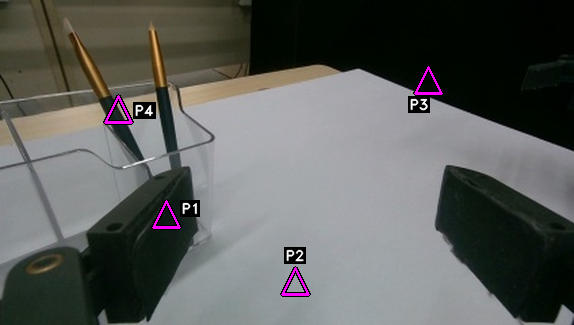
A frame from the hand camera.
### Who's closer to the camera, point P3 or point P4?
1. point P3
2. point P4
2

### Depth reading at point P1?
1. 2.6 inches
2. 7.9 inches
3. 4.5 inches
1

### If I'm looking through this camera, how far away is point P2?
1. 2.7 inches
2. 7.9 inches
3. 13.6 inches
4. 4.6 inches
2

